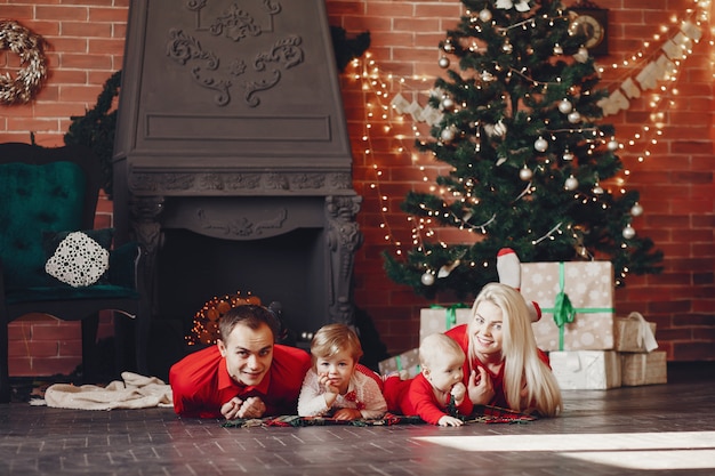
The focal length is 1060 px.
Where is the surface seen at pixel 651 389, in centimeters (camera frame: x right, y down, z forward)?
(142, 74, 514)

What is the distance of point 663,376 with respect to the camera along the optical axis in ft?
18.1

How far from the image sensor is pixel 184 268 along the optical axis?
5.95 metres

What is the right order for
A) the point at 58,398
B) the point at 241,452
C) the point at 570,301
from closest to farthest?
1. the point at 241,452
2. the point at 58,398
3. the point at 570,301

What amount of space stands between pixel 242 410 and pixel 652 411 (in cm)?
160

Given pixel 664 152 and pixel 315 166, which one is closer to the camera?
pixel 315 166

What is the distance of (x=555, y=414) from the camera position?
156 inches

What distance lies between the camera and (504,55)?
18.1ft

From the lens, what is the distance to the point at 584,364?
5.23 metres

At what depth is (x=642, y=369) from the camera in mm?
5445

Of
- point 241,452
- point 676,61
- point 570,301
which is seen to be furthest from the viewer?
point 676,61

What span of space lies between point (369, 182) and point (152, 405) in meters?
2.35

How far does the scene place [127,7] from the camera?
602cm

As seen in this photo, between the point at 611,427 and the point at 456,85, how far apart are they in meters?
2.47

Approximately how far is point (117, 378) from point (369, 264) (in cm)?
167

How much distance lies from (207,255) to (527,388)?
2.59 m

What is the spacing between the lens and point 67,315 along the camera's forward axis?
15.6 feet

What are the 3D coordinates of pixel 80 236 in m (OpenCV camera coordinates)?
(-1.32, -0.01, 5.05)

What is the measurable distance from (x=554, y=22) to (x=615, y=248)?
48.9 inches

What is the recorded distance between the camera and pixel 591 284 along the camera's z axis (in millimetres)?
5258

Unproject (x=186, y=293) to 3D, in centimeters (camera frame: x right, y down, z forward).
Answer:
(-96, 31, 594)

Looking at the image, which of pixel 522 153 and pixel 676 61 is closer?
pixel 522 153
